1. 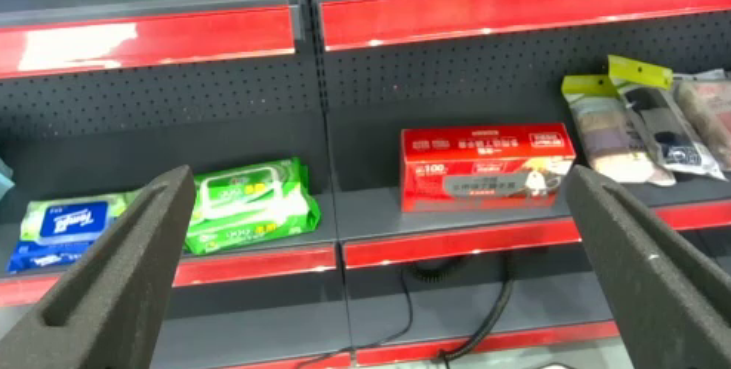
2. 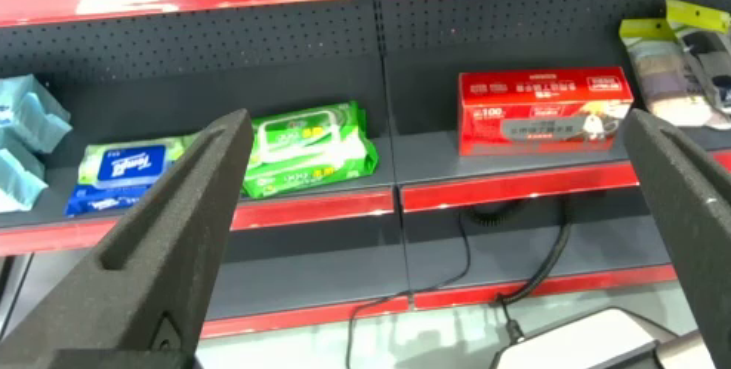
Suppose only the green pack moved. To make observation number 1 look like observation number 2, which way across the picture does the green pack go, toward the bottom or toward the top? Toward the top.
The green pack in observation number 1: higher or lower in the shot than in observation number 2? Lower.
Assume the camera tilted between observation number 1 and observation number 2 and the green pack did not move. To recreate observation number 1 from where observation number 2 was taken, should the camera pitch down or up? Up.
